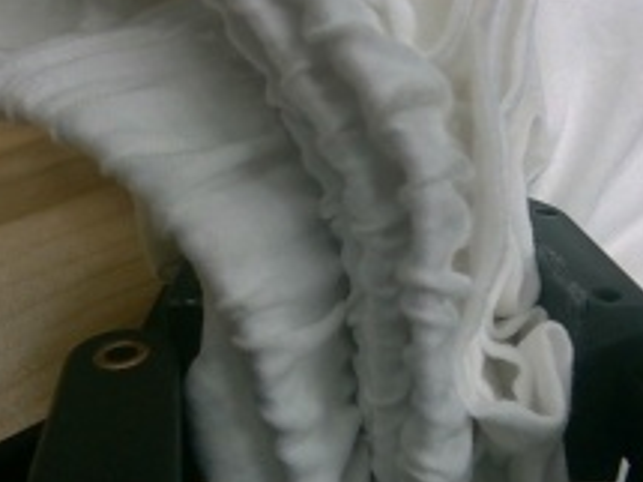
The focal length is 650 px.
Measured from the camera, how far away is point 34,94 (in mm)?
84

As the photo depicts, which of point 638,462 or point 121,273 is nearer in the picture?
point 638,462

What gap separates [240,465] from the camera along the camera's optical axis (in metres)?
0.081

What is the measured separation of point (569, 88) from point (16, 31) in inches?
3.95

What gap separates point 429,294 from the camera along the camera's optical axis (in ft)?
0.243

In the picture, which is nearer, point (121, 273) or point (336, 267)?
point (336, 267)

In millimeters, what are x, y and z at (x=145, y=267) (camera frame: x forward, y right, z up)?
(132, -36, -5)

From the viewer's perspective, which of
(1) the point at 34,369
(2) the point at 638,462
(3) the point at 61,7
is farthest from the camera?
(1) the point at 34,369

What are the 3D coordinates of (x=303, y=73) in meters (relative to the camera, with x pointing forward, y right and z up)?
(0.076, -0.002, 0.020)

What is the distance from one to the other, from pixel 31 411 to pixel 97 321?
0.019 metres

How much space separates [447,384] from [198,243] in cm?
3.5

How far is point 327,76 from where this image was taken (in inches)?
2.97

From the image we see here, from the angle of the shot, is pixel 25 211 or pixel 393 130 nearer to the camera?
pixel 393 130

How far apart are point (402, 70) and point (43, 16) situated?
0.057 m

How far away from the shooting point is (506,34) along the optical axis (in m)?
0.086

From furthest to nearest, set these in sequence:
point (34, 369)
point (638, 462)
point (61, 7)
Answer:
point (34, 369) > point (61, 7) > point (638, 462)

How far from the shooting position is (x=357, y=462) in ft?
0.272

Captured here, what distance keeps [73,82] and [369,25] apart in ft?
0.131

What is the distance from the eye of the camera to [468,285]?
2.92 inches

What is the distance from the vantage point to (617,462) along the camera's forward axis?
78 mm

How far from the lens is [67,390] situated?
0.222 ft

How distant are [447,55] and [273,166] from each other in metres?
0.026

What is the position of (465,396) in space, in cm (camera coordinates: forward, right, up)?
(7.6, 1.7, -1.8)
